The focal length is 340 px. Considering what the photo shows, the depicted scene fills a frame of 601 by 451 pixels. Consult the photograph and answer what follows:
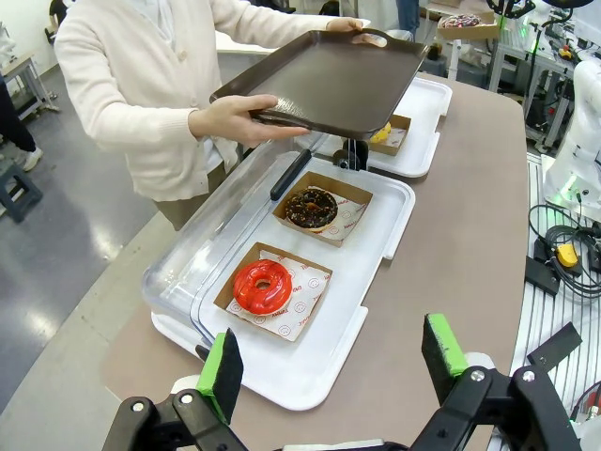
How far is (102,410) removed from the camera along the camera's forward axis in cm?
109.7

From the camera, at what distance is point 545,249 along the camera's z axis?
691 mm

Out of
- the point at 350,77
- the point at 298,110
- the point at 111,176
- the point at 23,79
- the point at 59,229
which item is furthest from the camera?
the point at 23,79

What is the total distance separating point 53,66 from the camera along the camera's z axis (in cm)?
370.3

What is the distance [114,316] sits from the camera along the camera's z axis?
4.521 ft

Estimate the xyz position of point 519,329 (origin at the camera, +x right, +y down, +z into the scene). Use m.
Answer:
(0.470, 0.211, 0.603)

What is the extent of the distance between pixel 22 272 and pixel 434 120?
7.348 feet

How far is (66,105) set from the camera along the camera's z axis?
2.935 m

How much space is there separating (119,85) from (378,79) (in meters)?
0.479

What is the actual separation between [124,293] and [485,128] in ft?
5.220

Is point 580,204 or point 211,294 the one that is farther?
point 580,204

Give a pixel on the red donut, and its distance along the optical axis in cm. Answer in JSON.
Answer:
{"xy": [262, 287], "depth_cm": 51.0}

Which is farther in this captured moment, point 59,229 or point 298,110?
point 59,229

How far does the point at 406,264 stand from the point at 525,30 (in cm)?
279.9

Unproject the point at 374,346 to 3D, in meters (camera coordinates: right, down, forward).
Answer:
(0.107, 0.168, 0.467)

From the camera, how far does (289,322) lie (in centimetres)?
49.0

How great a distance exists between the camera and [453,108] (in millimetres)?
844

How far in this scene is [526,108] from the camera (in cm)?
203.3
